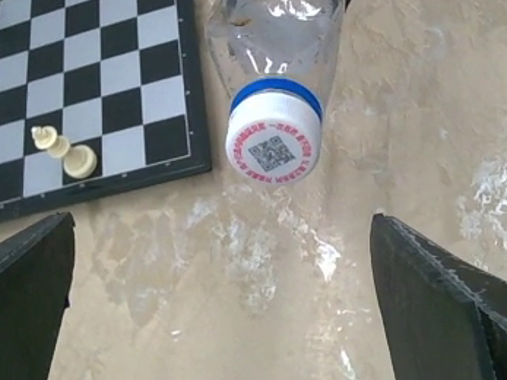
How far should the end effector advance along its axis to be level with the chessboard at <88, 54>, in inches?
11.7

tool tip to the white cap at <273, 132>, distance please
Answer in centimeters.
3.7

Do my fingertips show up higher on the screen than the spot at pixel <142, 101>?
no

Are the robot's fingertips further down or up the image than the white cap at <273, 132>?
down

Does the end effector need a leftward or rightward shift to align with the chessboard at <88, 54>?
left

